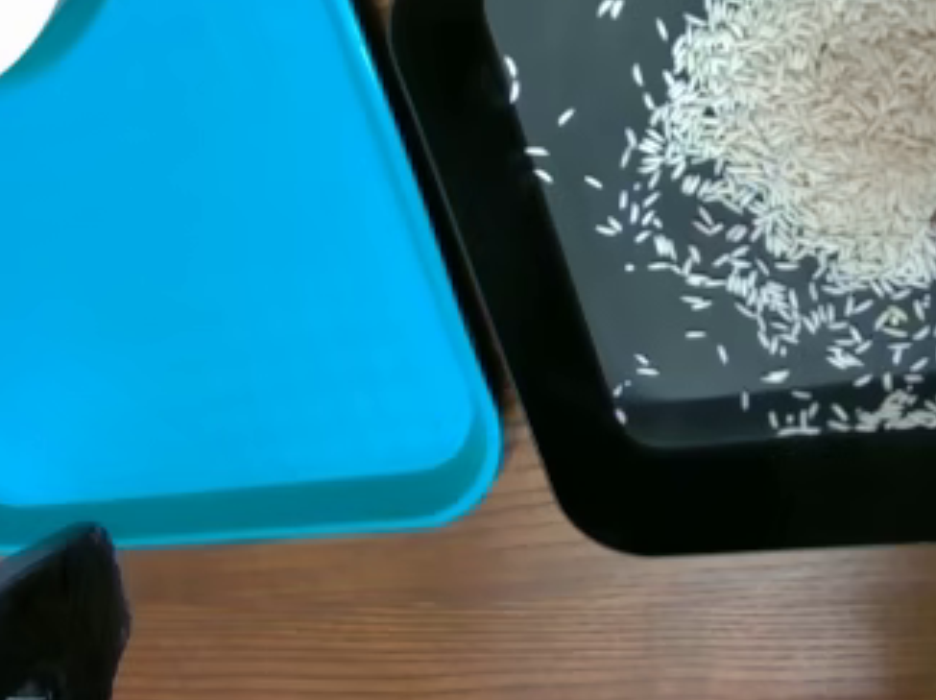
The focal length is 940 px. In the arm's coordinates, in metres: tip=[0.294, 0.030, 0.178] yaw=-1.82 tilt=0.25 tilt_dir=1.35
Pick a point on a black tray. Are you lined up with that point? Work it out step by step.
Black tray: at (678, 479)
Going straight down, the gripper lands at: (734, 93)
Error right in the image ≈ -0.007 m
Error up in the image ≈ -0.128 m
Image right, in the arm's axes = (cos(yaw), sin(yaw)) = (cos(-1.82), sin(-1.82)) = (-0.247, -0.969)
Image up, in the arm's axes = (-sin(yaw), cos(yaw)) = (0.969, -0.247)
Move = error right · image right + error up · image up = -0.007 · (-0.247, -0.969) + (-0.128) · (0.969, -0.247) = (-0.122, 0.038) m
New position = tip + move = (0.294, 0.030) + (-0.122, 0.038) = (0.172, 0.068) m
Distance to move = √((-0.122)² + 0.038²) = 0.128 m
Lined up (within 0.02 m)? 0.128 ≥ 0.02, so no
